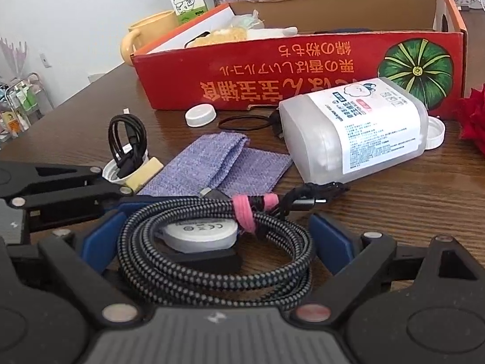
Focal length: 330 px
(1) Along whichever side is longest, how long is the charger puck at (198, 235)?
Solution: 3.5 centimeters
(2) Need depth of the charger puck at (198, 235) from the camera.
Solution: 14.5 centimeters
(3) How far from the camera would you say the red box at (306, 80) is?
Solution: 26.1 centimeters
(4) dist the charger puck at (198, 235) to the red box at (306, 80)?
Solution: 16.9 centimeters
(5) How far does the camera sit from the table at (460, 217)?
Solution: 14.2 centimeters
